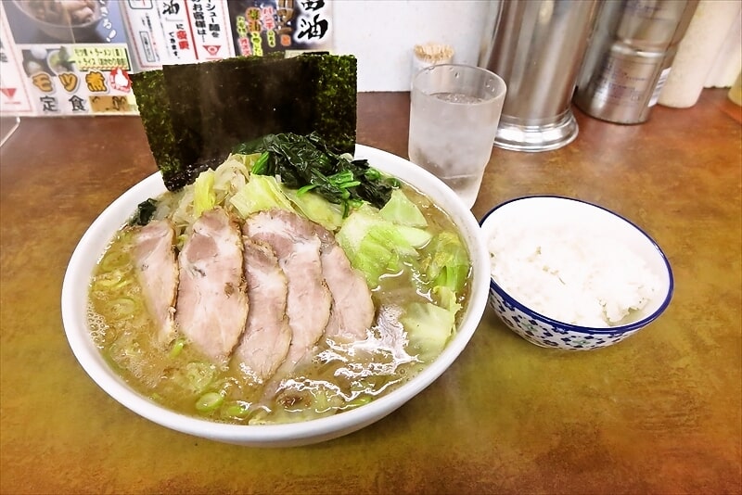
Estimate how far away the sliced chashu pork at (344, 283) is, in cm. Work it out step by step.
Edges: (331, 233), (343, 341)
Actual span ≈ 6.1 cm
Span in pixels = √((343 - 331)² + (341 - 233)²) = 109 px
Focal length ≈ 500 px
Distance from the camera = focal length × actual span / span in pixels = 500 × 6.1 / 109 = 28.0 cm
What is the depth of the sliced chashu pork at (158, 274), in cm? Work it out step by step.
Edges: (151, 221), (165, 344)
Actual span ≈ 7.1 cm
Span in pixels = √((165 - 151)² + (344 - 221)²) = 124 px
Distance from the camera = focal length × actual span / span in pixels = 500 × 7.1 / 124 = 28.6 cm
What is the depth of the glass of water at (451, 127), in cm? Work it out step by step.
Edges: (469, 65), (470, 208)
Actual span ≈ 11.6 cm
Span in pixels = √((470 - 469)² + (208 - 65)²) = 143 px
Distance from the camera = focal length × actual span / span in pixels = 500 × 11.6 / 143 = 40.6 cm
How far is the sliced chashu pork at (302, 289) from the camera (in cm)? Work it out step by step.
Edges: (269, 210), (307, 355)
Actual span ≈ 8.3 cm
Span in pixels = √((307 - 269)² + (355 - 210)²) = 150 px
Distance from the camera = focal length × actual span / span in pixels = 500 × 8.3 / 150 = 27.7 cm
